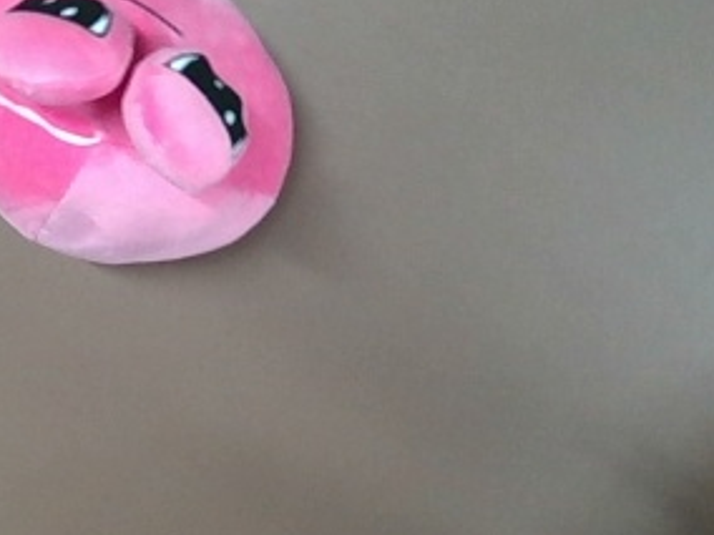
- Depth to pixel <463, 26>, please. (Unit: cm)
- I'd say 55.7 cm.
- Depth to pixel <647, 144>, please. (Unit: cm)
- I'd say 57.6 cm.
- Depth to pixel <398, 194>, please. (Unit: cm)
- I'd say 57.1 cm.
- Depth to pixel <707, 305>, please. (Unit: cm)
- I'd say 59.6 cm.
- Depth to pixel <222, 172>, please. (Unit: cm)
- I'd say 40.4 cm.
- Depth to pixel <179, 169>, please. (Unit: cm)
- I'd say 39.2 cm.
